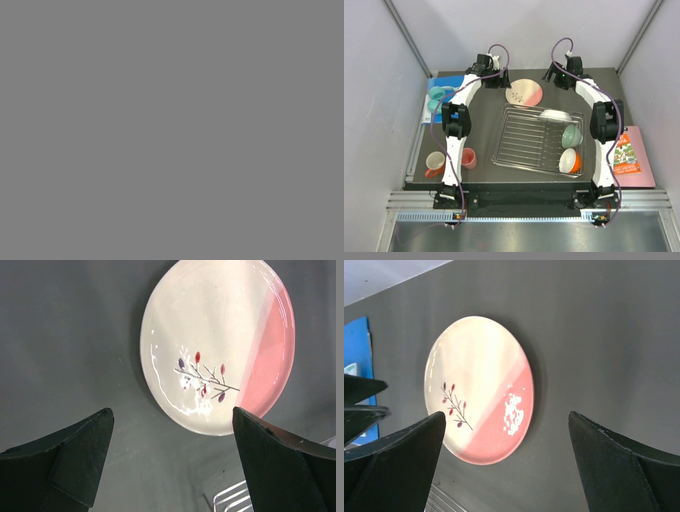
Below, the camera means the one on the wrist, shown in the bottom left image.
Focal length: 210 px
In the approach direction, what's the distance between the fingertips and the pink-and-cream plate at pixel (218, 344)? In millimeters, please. Approx. 107 mm.
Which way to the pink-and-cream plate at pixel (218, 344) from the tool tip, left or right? Right.
